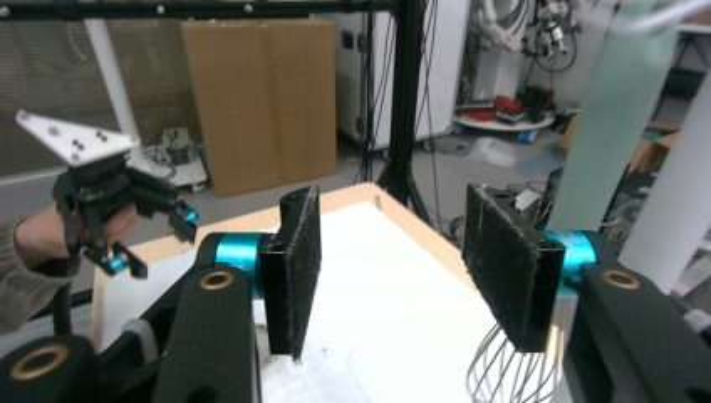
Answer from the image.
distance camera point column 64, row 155 311 mm
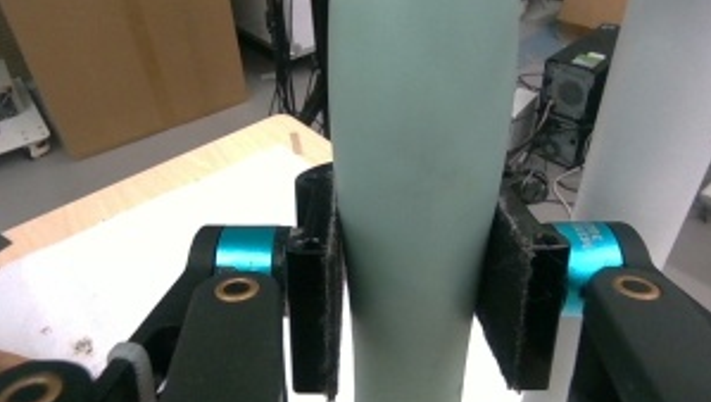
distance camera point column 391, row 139 73 mm
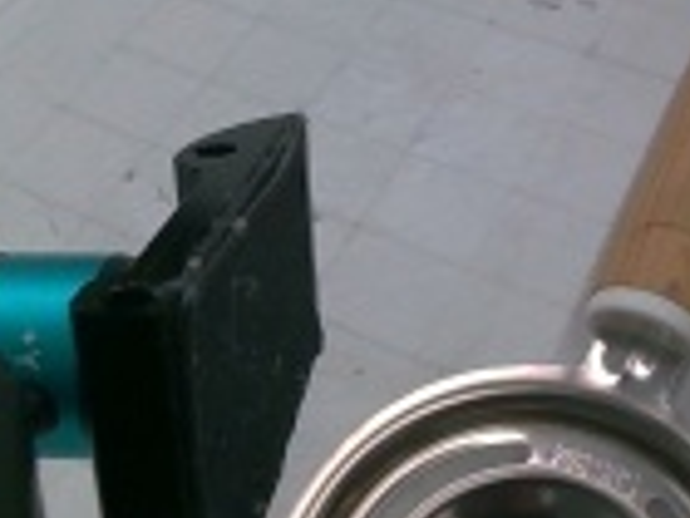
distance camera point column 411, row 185 207 mm
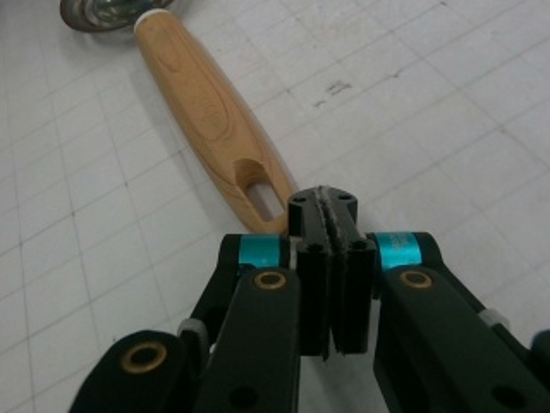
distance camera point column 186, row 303 116 mm
